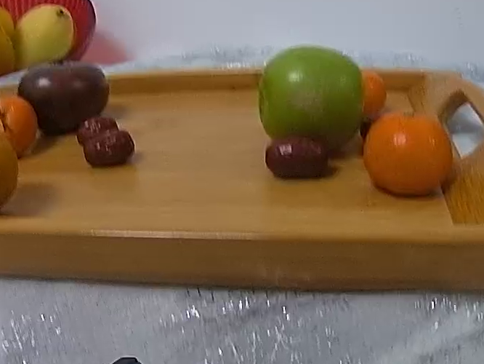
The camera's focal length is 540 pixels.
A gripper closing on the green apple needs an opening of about 0.055 metres.
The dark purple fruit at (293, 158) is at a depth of 0.257 metres.
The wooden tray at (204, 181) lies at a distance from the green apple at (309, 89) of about 0.069 metres.
